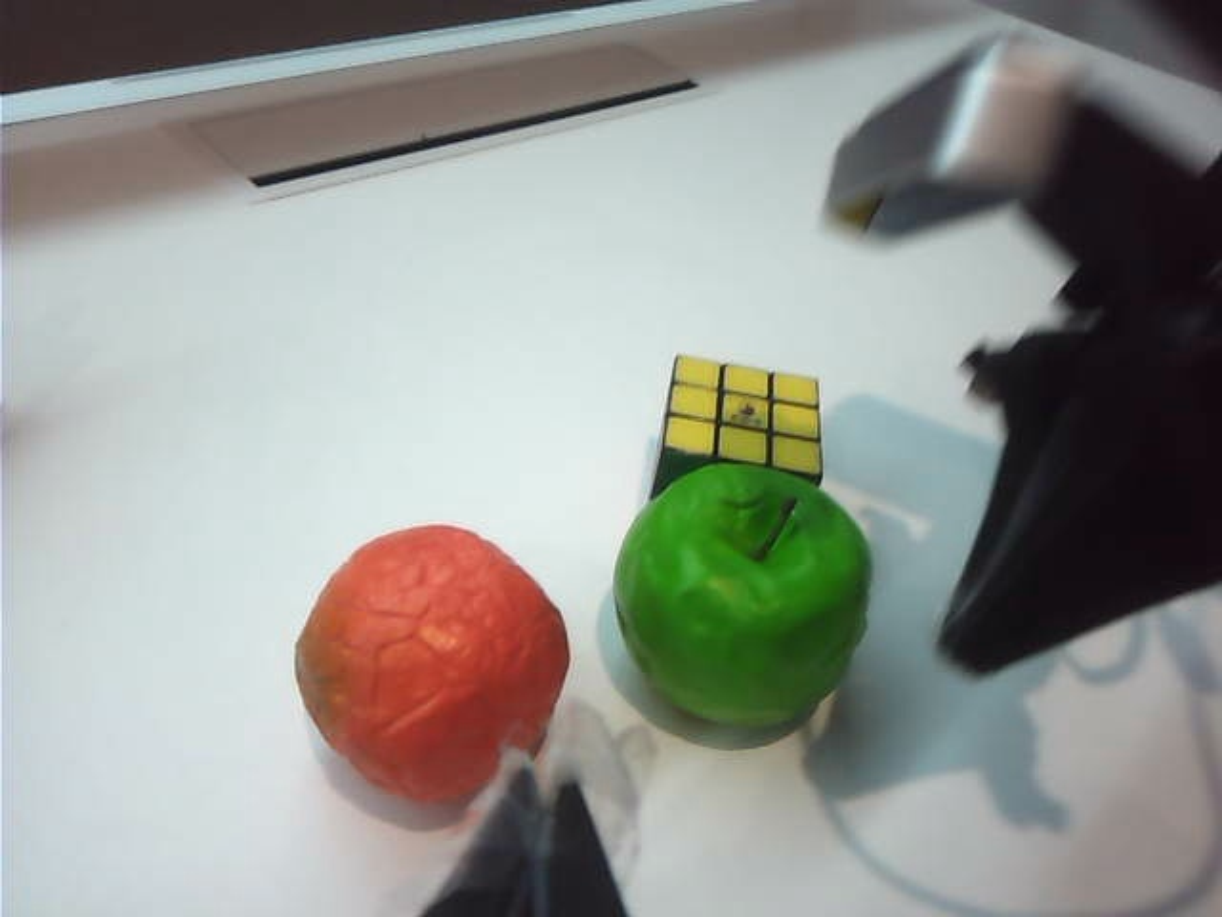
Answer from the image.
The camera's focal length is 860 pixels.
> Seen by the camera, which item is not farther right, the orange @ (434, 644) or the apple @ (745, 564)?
the orange
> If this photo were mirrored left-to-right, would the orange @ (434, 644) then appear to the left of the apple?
no
